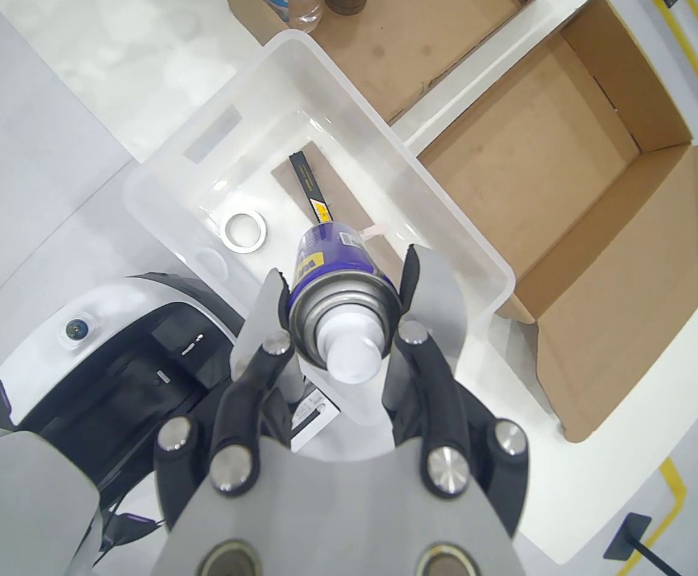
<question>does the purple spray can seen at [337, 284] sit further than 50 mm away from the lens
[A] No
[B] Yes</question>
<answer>[B]</answer>
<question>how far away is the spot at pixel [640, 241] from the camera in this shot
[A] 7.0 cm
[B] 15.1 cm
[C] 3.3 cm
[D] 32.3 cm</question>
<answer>[D]</answer>
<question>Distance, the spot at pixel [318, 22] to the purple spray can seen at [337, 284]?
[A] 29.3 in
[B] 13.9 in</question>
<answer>[B]</answer>
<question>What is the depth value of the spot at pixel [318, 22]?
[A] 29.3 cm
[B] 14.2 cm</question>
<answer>[A]</answer>
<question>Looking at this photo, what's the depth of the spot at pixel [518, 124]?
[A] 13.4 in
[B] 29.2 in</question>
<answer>[A]</answer>
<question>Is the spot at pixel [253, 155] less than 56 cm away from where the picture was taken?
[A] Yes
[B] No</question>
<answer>[A]</answer>
